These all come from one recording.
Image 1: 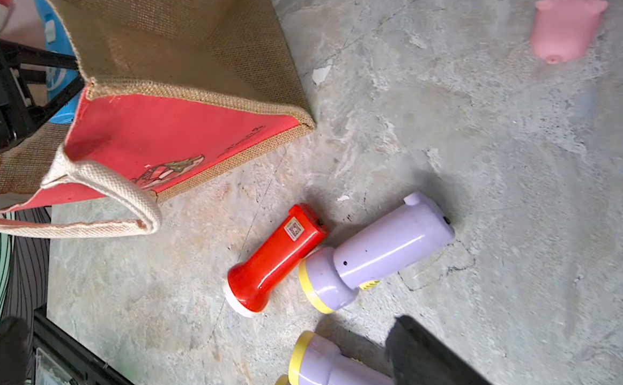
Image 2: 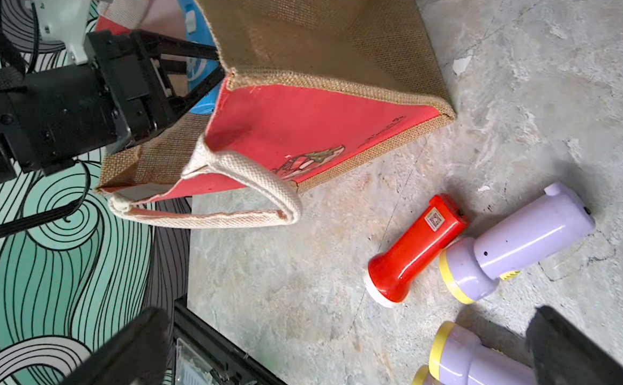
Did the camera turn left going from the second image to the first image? no
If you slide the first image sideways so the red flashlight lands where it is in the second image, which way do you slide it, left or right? right
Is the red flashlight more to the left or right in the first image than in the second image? left
